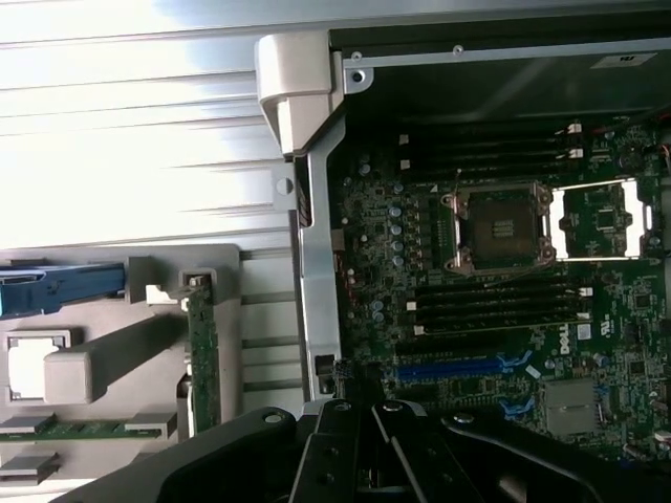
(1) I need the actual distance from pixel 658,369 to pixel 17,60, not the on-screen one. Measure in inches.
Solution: ~24.8in.
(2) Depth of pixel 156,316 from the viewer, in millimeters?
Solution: ~357mm.
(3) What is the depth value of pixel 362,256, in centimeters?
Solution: ~35.1cm.
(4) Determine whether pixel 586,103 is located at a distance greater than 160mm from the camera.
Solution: Yes.
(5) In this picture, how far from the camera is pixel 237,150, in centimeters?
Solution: ~36.6cm.
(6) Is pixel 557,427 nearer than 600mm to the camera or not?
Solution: Yes.
